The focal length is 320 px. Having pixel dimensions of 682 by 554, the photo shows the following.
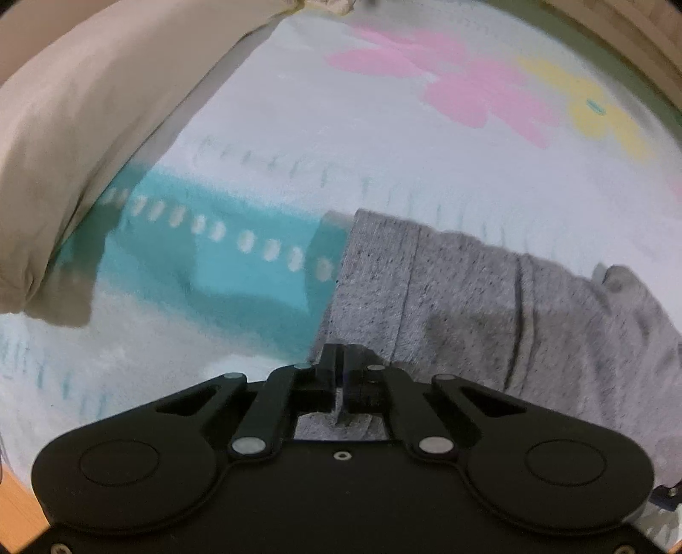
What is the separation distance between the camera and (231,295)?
195mm

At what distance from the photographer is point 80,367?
0.157 meters

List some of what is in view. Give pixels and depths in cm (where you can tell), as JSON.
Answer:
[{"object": "bed sheet", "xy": [299, 127], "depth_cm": 24.7}, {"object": "beige pillow", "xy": [63, 127]}, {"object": "pants", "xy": [468, 299]}]

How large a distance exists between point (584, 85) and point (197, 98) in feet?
2.468

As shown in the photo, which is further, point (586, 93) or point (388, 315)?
point (586, 93)

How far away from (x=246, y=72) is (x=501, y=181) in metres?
0.277

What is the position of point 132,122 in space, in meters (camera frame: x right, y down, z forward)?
(-0.164, -0.125, 0.180)

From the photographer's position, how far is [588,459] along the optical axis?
1.78 inches

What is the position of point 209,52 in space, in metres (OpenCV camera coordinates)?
(-0.133, -0.227, 0.229)

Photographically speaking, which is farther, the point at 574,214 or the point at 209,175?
the point at 574,214

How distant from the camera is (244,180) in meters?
0.222

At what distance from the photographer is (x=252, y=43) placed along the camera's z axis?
0.282 m

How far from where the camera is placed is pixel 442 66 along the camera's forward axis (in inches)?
12.98

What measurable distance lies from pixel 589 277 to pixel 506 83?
30.1 centimetres

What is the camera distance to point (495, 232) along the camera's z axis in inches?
9.57

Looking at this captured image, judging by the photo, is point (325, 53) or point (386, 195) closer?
point (386, 195)

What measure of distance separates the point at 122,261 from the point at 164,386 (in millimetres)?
94

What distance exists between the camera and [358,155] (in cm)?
24.6
